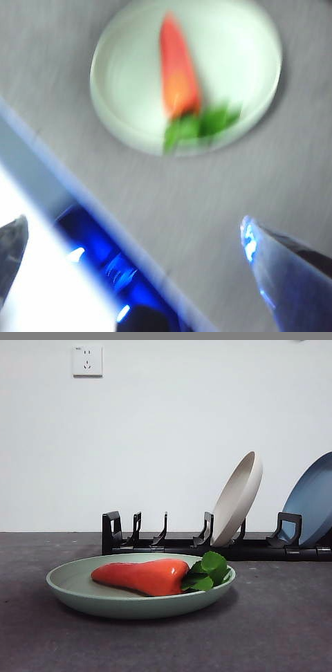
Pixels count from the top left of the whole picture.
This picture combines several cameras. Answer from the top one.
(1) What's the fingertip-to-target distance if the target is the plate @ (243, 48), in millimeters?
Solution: 280 millimeters
